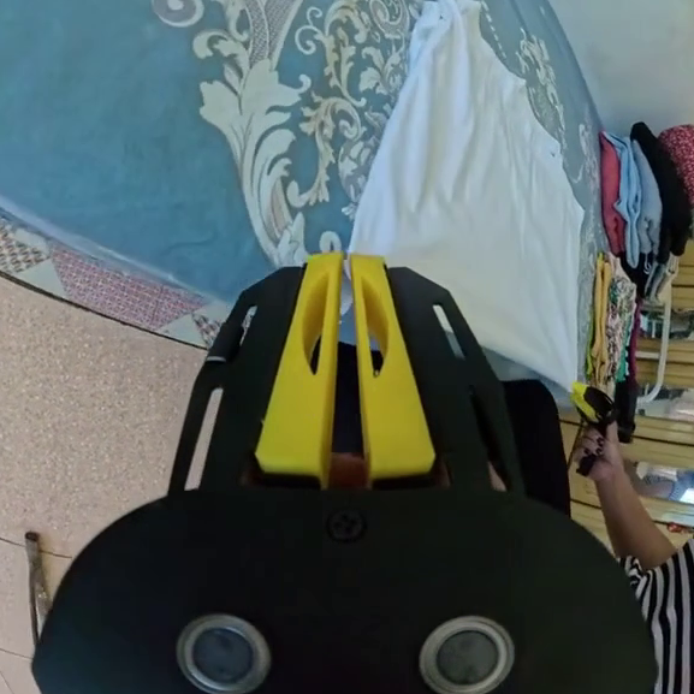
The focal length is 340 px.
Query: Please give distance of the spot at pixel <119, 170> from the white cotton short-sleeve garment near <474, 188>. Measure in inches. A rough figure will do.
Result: 13 in
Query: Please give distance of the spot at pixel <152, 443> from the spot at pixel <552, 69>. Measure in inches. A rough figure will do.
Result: 52 in
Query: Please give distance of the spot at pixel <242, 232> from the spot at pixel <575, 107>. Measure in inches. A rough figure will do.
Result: 41 in
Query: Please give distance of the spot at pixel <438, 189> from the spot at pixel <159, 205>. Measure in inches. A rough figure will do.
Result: 10 in
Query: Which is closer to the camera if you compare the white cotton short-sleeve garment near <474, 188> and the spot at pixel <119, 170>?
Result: the spot at pixel <119, 170>
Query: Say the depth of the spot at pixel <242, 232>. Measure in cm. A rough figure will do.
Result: 19 cm
